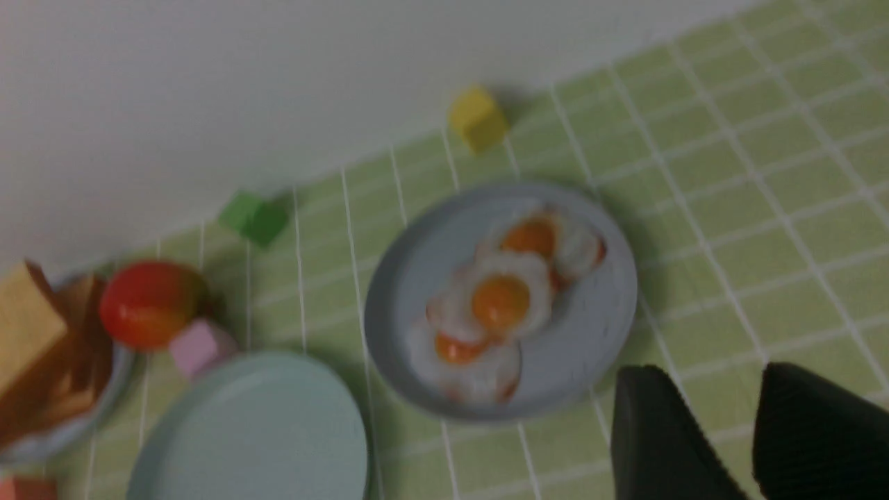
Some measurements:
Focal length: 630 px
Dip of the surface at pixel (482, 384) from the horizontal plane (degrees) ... 4
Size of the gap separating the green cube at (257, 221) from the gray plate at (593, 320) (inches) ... 5.6
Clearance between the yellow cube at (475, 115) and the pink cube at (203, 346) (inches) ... 10.0
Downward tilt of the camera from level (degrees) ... 49
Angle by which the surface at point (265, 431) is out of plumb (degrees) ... 86
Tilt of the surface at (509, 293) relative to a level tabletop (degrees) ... 14
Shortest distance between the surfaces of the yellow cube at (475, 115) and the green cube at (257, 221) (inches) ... 7.1
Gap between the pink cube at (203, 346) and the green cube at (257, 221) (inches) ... 3.4
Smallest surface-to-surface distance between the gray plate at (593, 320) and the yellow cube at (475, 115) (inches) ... 1.9
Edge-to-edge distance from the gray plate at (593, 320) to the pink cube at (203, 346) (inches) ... 5.0
